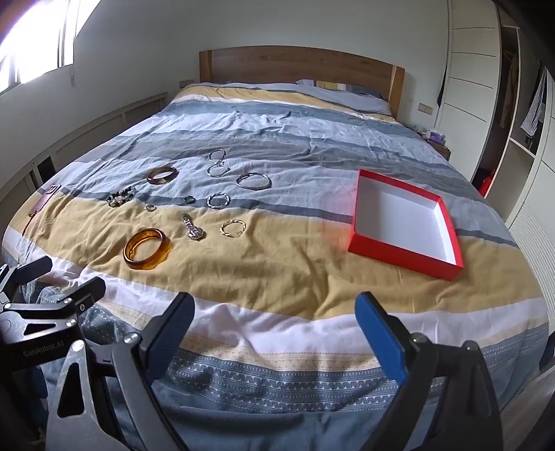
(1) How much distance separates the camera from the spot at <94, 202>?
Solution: The camera is 14.2 in from the spot at <94, 202>.
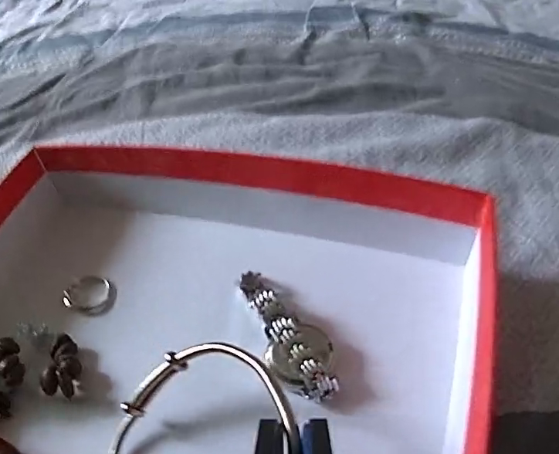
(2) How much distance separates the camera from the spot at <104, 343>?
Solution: The camera is 6.7 in from the spot at <104, 343>.
